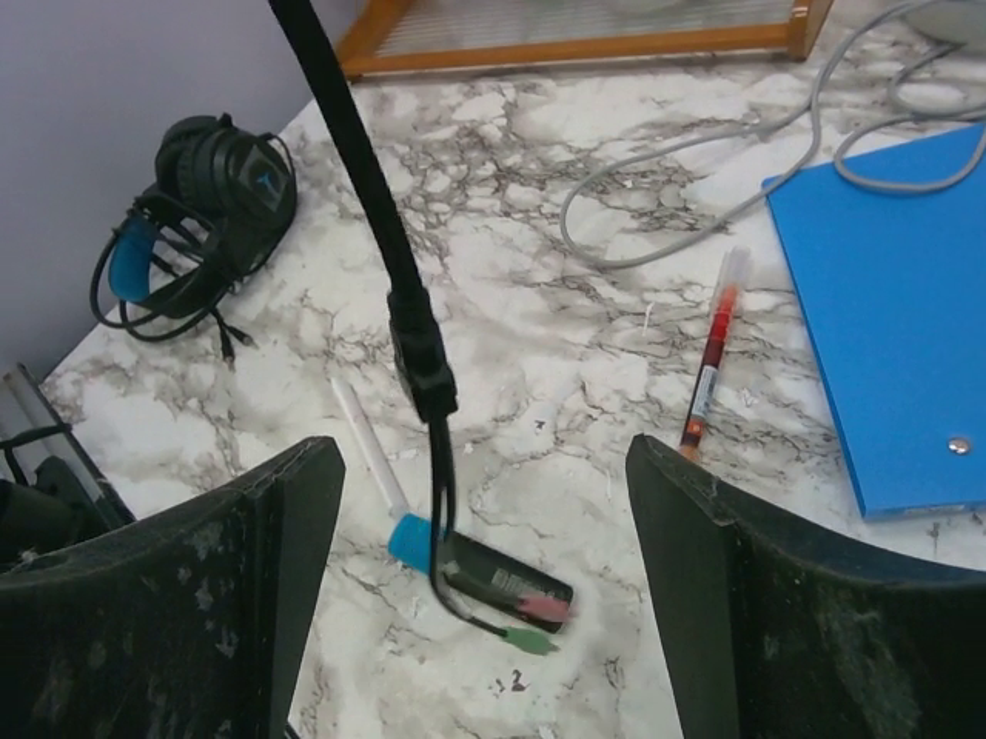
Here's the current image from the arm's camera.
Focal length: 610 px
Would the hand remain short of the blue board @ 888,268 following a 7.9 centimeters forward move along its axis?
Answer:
Yes
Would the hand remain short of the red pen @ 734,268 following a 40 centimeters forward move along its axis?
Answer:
No
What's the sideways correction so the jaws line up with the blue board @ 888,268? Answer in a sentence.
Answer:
The lateral offset of the blue board @ 888,268 from the gripper fingertips is 8 inches to the right.
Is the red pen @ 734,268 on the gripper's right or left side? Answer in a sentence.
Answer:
Relative to the gripper, the red pen @ 734,268 is on the right.
